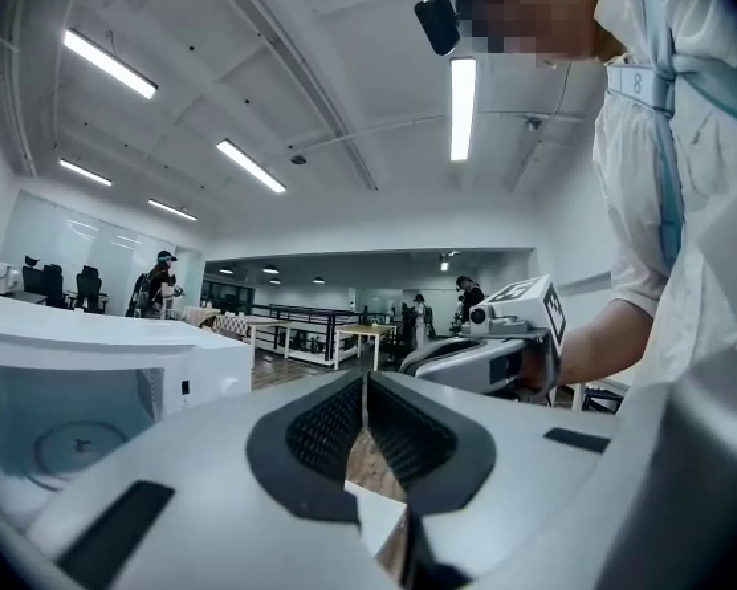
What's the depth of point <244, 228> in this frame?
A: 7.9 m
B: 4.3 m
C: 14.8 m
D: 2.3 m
B
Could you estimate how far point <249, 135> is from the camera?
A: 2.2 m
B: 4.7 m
A
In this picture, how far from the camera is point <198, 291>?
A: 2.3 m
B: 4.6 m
B
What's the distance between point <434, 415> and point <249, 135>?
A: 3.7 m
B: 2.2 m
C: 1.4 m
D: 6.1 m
A
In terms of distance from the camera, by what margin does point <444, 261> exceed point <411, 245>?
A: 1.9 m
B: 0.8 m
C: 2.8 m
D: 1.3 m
D
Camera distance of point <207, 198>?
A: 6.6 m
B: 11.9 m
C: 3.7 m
C
